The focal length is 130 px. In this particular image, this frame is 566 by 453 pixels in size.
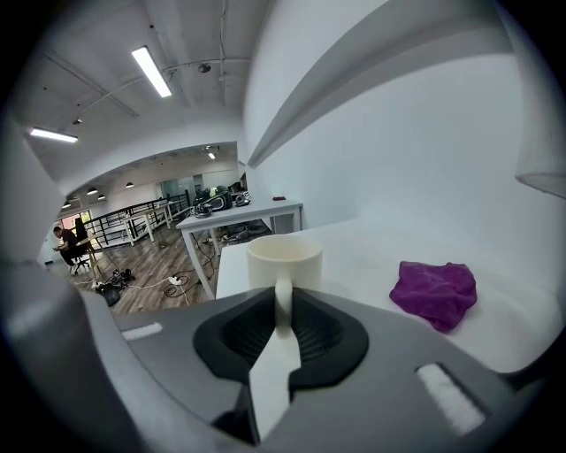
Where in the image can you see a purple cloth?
[435, 292]

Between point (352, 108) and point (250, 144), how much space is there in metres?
1.940

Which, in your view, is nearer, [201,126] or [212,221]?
[212,221]

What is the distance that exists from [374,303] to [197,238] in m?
3.151

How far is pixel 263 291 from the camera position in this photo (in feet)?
0.320

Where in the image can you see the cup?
(285, 258)

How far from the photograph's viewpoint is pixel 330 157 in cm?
66.4

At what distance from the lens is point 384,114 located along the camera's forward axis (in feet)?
1.078

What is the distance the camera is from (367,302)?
0.172m

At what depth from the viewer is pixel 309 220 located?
100.7 centimetres

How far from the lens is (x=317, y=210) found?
2.876 ft

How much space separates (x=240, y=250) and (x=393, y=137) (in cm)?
62.5

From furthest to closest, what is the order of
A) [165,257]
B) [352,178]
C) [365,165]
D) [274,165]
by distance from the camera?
[165,257], [274,165], [352,178], [365,165]

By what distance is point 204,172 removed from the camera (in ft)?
13.611

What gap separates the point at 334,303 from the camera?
80mm

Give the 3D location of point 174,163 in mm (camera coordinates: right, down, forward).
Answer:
(-3819, -2040, 3586)

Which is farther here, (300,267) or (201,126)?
(201,126)

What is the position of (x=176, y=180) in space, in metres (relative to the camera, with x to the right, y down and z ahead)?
(-3.820, -1.483, 3.788)

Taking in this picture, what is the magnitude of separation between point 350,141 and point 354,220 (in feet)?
1.179
